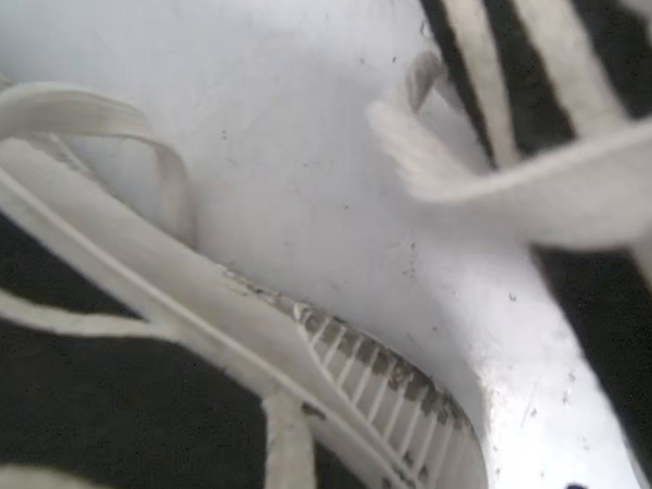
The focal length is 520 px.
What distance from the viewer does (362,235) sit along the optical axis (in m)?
0.130

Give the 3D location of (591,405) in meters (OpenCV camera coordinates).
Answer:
(0.067, 0.038, 0.124)

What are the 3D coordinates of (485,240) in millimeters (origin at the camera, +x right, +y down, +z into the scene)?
(39, -1, 121)

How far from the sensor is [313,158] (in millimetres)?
129

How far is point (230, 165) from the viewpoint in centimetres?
13.6

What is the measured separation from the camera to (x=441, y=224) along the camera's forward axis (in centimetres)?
12.3

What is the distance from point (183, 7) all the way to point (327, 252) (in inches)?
2.59

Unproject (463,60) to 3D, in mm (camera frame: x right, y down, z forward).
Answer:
(20, -25, 72)

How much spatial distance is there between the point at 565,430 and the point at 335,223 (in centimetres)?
7.7

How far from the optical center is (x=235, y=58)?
0.128 meters

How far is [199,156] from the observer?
0.138 m

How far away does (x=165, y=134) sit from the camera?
5.45 inches

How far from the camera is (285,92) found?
0.415ft

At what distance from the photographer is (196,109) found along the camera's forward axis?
0.135m

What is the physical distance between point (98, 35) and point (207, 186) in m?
0.044

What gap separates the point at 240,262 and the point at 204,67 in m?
0.047
